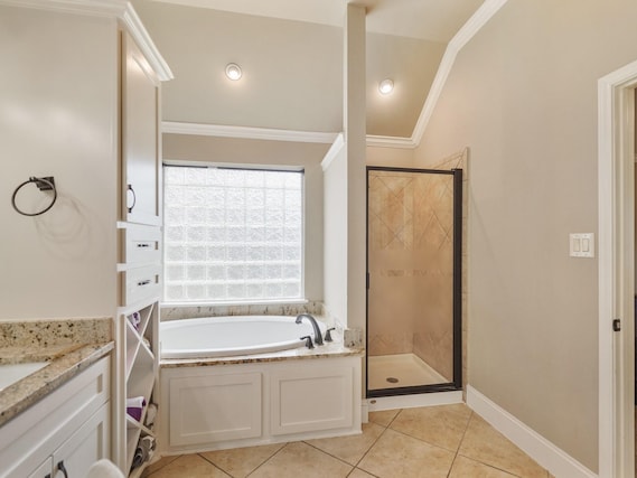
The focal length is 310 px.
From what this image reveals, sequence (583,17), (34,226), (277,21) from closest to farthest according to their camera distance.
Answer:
(34,226) → (583,17) → (277,21)

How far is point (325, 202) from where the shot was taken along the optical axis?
10.2 feet

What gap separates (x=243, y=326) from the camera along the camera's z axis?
2.85 m

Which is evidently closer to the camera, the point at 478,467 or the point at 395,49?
the point at 478,467

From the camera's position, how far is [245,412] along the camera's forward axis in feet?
6.20

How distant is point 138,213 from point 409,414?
220 cm

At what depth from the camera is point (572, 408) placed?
158cm

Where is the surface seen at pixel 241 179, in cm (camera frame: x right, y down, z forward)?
(-76, -59, 313)

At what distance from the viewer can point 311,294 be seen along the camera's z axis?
124 inches

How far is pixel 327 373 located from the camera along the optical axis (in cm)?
199

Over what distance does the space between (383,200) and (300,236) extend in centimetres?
91

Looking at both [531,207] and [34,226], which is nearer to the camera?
[34,226]

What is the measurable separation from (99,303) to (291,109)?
2281 mm

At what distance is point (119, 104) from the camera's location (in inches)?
53.5

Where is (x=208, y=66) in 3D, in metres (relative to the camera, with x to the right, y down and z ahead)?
(-0.89, -1.40, 2.57)

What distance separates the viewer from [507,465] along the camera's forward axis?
68.5 inches

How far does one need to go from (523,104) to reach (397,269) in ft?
5.78

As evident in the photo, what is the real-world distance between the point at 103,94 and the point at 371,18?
6.23 ft

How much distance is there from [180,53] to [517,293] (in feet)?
9.76

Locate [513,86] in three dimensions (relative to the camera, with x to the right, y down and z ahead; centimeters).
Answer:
(122, -96, 196)

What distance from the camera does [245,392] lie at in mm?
1887

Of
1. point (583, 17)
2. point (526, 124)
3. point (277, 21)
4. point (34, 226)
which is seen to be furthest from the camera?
point (277, 21)

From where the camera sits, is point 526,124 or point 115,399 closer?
point 115,399
